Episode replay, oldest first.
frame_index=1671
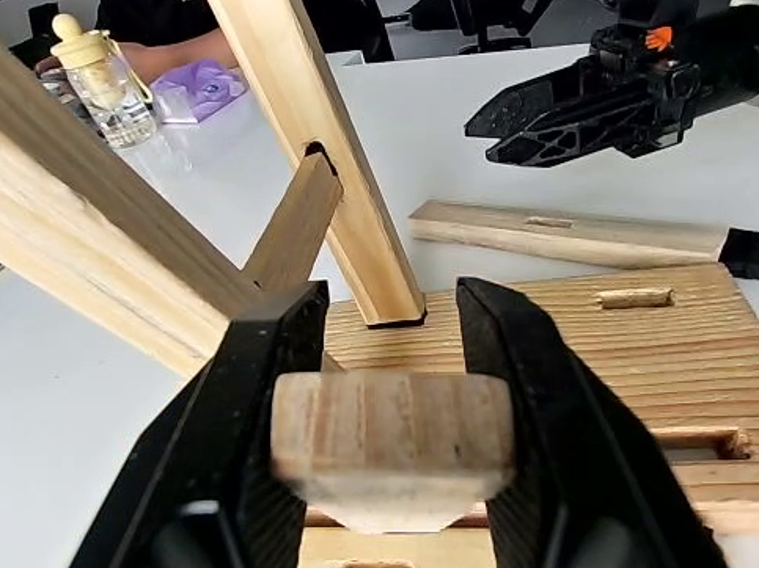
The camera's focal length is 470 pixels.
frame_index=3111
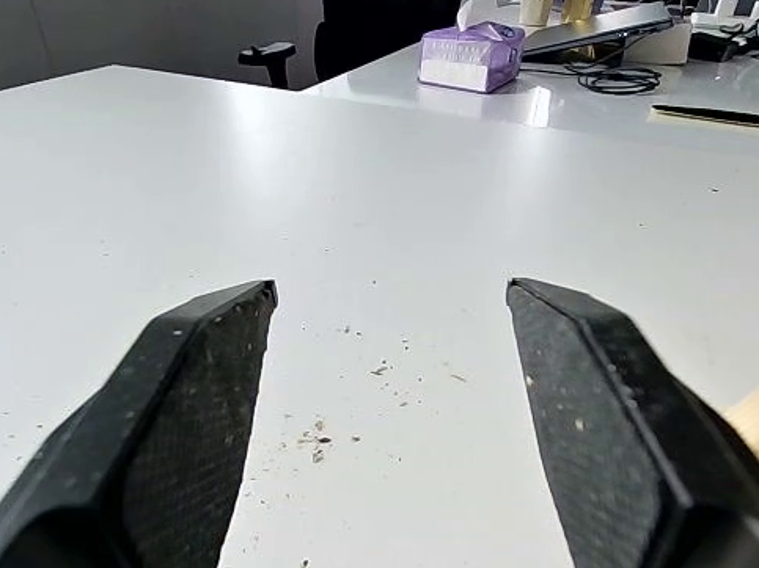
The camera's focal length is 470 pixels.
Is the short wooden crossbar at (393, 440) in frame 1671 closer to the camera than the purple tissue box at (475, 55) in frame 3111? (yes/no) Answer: yes
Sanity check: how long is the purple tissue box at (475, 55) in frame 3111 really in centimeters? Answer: 12.3 cm
